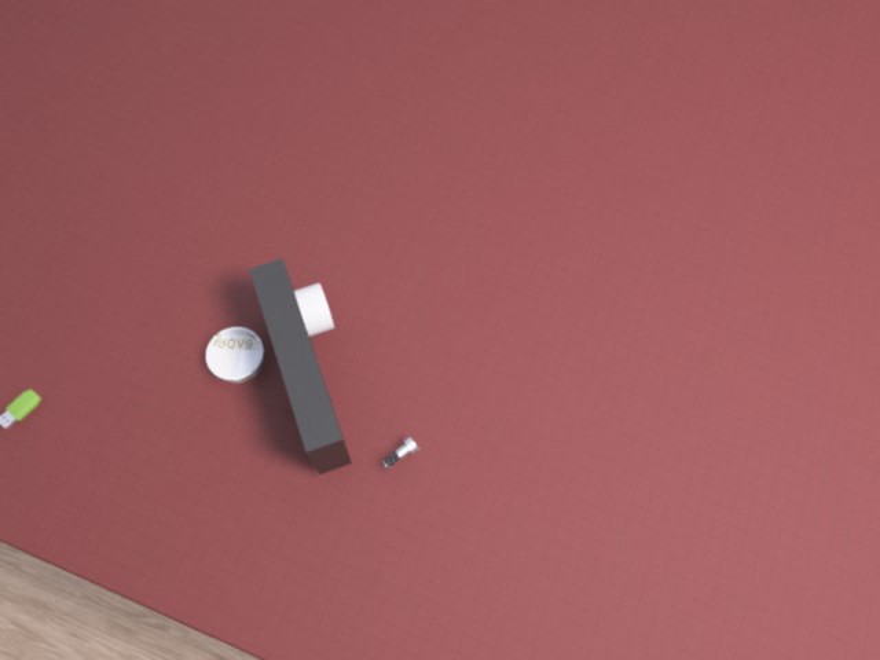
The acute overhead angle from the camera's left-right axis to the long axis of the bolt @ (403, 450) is 39°.
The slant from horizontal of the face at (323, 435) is 0°.
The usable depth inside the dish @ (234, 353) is 0.011 m.
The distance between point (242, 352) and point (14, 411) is 0.211 m.
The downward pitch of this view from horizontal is 67°.
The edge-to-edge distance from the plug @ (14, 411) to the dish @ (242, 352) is 0.156 m.
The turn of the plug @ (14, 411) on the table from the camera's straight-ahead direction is 36°.
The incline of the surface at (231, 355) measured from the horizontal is 0°.
